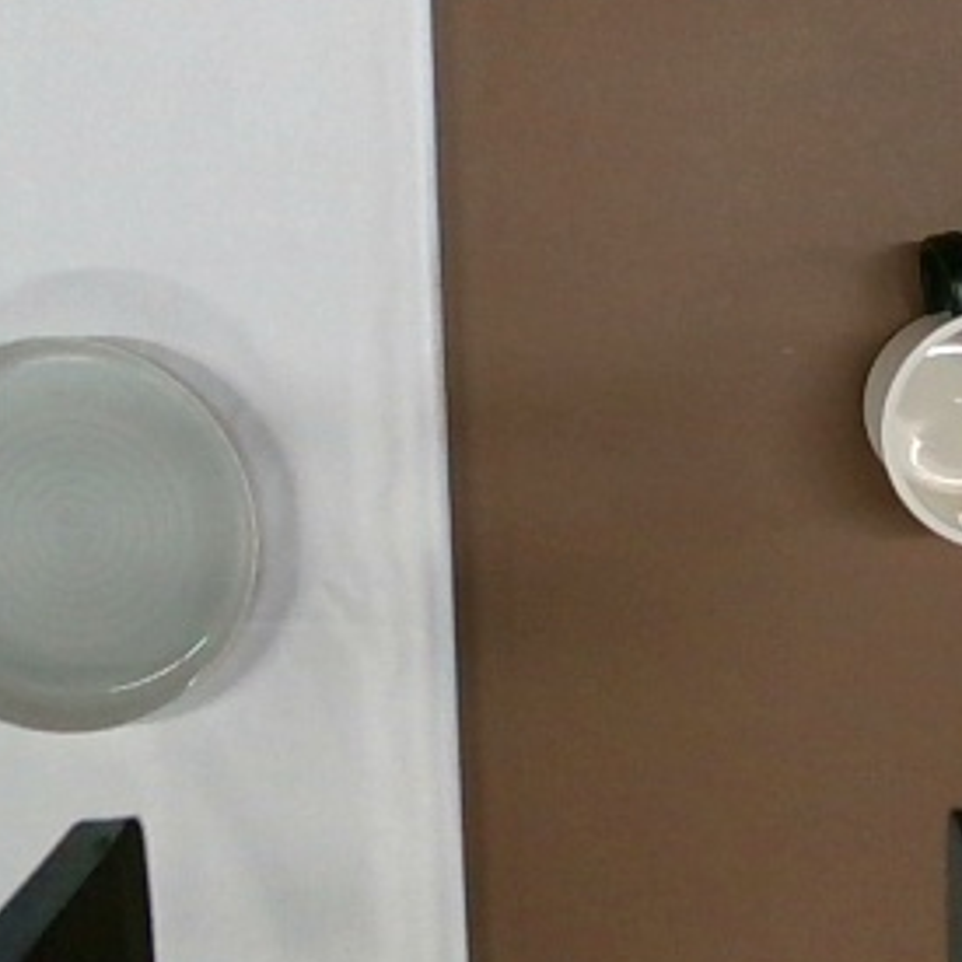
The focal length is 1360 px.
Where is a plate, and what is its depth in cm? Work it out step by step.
Position in the image: (57, 522)
Edge pixels: (61, 341), (61, 729)
Size in the image = 729 - 341 = 388 px
Real size ~ 17.9 cm
Depth = focal length * real size / size in the image = 1360 * 17.9 / 388 = 62.7 cm
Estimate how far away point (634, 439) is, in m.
0.616
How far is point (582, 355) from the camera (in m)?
0.614
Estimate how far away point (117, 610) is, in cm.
62.6
